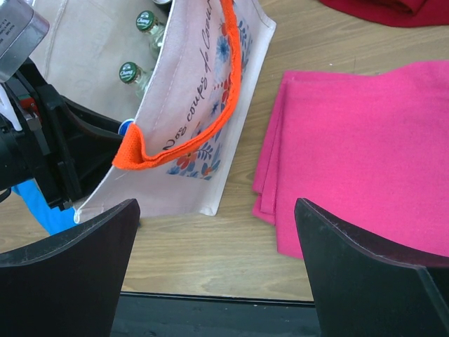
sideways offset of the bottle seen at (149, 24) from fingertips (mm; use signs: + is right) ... -89
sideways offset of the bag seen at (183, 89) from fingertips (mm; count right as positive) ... -34
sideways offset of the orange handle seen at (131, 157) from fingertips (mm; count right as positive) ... -71
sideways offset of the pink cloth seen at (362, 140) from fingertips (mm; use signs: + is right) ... +188
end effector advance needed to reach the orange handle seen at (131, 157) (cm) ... 7
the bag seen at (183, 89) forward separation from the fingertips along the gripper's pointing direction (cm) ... 15
